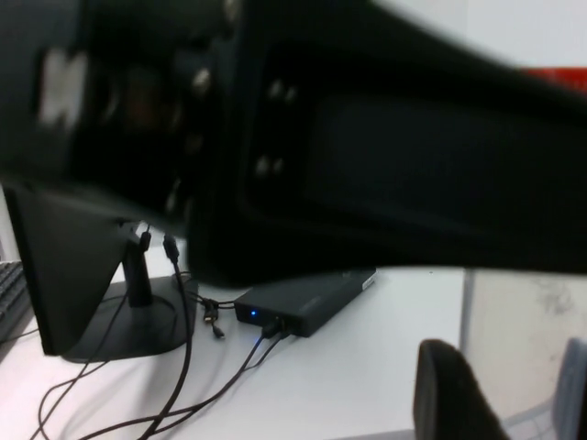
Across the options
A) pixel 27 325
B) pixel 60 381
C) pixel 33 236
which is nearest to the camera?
pixel 33 236

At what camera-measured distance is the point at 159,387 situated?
0.561m

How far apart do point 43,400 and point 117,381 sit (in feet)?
0.236

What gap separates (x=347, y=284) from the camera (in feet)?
2.273

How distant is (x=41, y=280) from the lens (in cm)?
49.4

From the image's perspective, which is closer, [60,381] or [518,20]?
[60,381]

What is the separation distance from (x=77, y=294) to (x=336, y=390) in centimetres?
27.9

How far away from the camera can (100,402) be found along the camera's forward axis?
544 millimetres

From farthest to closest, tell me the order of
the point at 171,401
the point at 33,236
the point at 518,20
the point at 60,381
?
the point at 518,20 → the point at 60,381 → the point at 171,401 → the point at 33,236

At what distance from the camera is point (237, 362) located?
589mm

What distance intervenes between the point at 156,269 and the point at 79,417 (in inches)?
14.31

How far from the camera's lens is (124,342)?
0.653 metres

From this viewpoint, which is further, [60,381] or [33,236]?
[60,381]

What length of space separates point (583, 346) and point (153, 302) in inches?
27.08

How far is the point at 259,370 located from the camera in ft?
1.867

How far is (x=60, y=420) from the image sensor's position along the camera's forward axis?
1.716 ft

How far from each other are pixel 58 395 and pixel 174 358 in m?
0.120

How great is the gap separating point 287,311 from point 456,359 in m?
0.537

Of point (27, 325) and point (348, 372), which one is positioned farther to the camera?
point (27, 325)

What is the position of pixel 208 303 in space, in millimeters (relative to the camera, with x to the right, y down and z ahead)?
(-100, 101, 719)

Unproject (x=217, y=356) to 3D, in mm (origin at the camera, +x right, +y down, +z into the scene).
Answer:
(-74, 142, 605)

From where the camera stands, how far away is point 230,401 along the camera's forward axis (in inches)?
20.63

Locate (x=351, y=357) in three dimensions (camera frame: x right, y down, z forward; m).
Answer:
(0.068, 0.137, 0.577)
